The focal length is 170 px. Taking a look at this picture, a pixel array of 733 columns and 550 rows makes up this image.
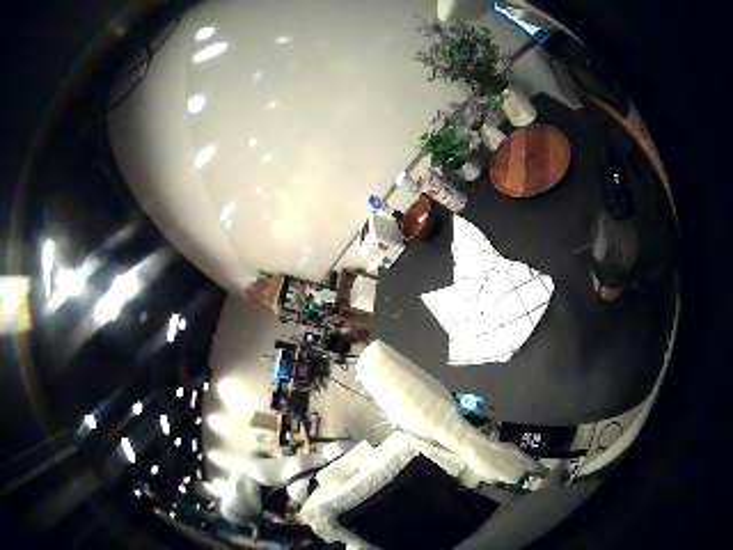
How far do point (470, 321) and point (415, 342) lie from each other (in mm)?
242

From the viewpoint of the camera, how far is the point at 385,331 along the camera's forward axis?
792 mm

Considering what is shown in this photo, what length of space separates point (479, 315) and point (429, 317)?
0.689 ft

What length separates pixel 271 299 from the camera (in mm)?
2367

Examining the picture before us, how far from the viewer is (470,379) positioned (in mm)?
346

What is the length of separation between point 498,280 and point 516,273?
49 millimetres

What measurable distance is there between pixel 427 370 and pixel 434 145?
708 mm

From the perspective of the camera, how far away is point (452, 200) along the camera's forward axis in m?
0.542

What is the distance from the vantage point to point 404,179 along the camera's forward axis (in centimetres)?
65.2

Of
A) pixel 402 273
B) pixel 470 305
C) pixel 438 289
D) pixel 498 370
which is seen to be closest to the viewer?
pixel 498 370

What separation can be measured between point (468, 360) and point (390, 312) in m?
0.474

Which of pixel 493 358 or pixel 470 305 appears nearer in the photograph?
pixel 493 358

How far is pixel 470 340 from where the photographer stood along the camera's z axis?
1.227 feet

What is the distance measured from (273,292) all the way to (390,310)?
214.6 centimetres

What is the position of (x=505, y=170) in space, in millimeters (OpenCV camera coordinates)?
(405, -292, 371)

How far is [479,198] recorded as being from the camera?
49.8 cm

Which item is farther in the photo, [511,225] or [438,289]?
[438,289]

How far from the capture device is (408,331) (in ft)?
2.109

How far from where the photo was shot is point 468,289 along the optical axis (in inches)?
17.08

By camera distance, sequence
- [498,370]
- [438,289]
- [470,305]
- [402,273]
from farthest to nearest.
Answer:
[402,273], [438,289], [470,305], [498,370]

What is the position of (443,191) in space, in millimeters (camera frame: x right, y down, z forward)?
(257, -264, 516)

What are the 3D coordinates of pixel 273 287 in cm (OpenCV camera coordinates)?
(-134.4, 23.6, 241.0)
